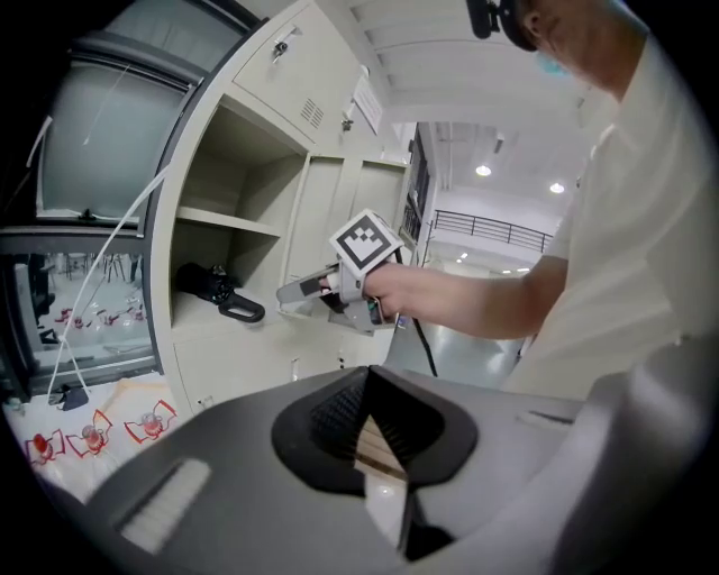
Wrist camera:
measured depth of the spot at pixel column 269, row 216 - 46cm.
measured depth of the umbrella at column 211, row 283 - 33cm.
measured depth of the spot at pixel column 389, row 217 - 37cm.
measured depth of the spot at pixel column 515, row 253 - 479cm.
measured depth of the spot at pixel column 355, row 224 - 20cm.
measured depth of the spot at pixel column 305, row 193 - 38cm.
